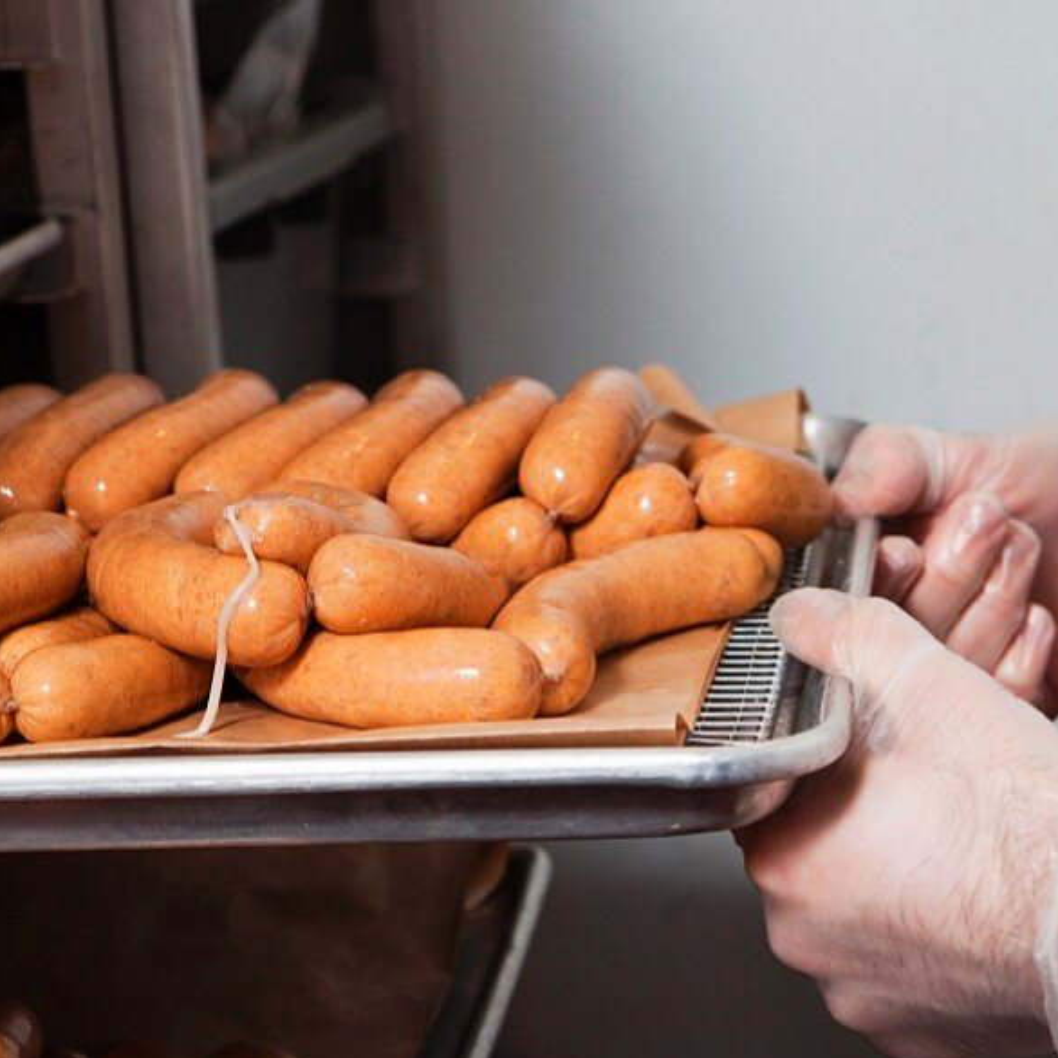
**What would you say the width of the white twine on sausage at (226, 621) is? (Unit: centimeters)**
0.3 cm

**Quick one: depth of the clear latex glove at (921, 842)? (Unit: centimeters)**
92.9 cm

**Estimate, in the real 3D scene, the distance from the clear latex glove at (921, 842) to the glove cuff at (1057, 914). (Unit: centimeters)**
5.8 cm

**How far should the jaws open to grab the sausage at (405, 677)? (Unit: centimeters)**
2.7 cm

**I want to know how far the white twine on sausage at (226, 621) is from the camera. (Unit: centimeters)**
88.3 cm

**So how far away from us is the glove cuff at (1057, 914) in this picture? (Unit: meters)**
0.891 m

